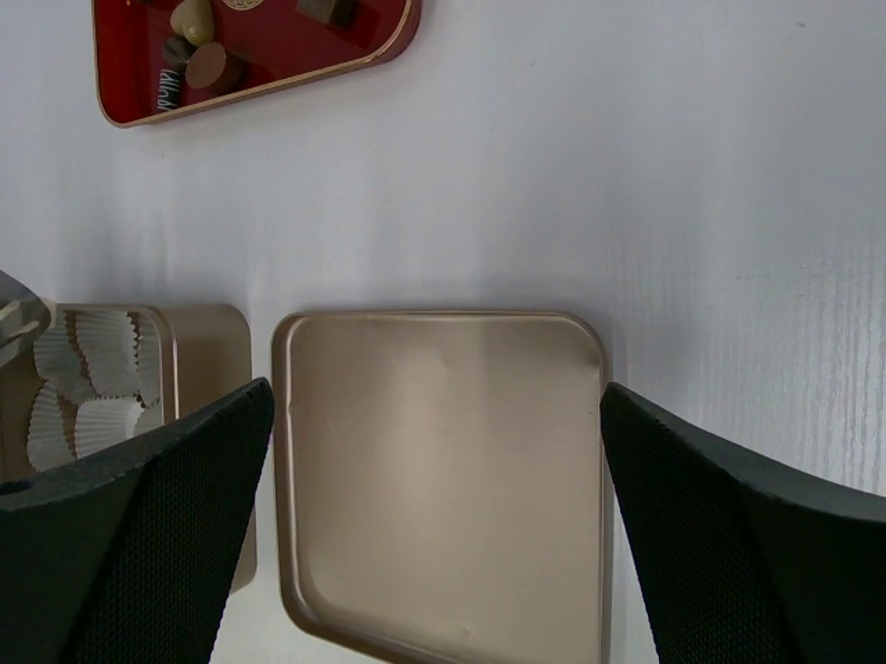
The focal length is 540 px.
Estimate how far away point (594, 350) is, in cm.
23.6
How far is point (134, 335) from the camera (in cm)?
32.8
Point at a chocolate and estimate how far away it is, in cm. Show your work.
Position in the image: (213, 69)
Endpoints: (200, 89), (227, 52)
Apparent size = √((227 − 200)² + (89 − 52)²) = 46 px
True size ≈ 2.7 cm
Distance = focal length × true size ÷ apparent size = 540 × 2.7 ÷ 46 = 31.7 cm
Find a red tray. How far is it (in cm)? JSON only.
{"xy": [287, 47], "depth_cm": 30.1}
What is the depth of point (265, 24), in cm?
30.8
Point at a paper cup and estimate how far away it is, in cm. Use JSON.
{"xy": [105, 332], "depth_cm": 34.0}
